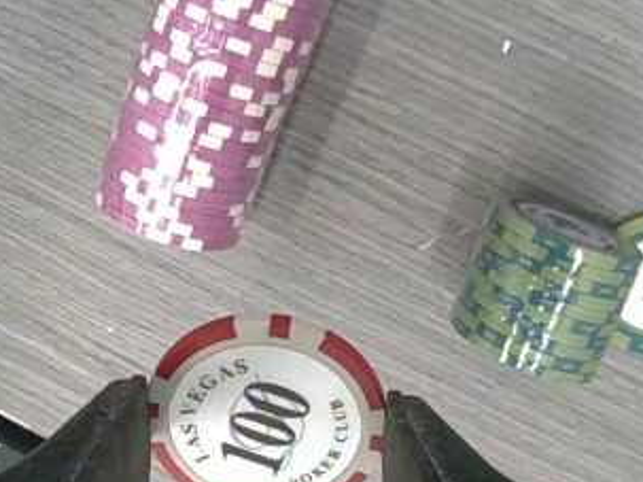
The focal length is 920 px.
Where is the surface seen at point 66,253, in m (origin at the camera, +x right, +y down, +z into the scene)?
(-0.077, 0.004, 0.276)

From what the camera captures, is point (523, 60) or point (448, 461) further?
point (523, 60)

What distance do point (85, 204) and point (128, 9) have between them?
5.8 cm

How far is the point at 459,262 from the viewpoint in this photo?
0.846 ft

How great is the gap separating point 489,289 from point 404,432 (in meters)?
0.11

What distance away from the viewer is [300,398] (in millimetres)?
144

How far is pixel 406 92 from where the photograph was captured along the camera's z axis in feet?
0.81

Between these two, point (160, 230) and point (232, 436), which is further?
point (160, 230)

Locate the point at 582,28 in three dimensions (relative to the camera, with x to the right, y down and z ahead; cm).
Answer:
(6.5, -5.3, 23.8)

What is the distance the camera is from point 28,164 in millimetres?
270

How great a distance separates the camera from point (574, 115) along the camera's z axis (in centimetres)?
24.3

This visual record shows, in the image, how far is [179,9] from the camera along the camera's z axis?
214 millimetres

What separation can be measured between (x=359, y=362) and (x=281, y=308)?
128mm

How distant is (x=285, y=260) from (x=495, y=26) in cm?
8.5

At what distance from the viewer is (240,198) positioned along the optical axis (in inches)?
9.14

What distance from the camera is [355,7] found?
24.5cm

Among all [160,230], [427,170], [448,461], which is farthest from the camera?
[427,170]

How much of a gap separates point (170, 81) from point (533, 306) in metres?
0.10

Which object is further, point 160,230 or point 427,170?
point 427,170

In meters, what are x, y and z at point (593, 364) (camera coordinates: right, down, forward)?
(0.066, 0.030, 0.226)

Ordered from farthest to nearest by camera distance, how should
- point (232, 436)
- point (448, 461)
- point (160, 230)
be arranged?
point (160, 230), point (232, 436), point (448, 461)

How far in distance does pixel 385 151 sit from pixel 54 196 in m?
0.10

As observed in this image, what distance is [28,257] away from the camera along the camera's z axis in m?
0.28
